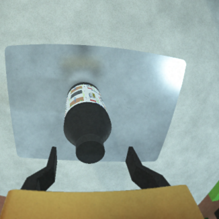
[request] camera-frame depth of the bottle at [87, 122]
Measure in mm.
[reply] 188
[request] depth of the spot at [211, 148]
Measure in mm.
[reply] 429
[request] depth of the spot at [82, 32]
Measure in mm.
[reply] 261
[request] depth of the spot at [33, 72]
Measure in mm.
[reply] 271
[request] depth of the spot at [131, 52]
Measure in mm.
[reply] 289
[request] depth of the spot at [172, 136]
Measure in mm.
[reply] 382
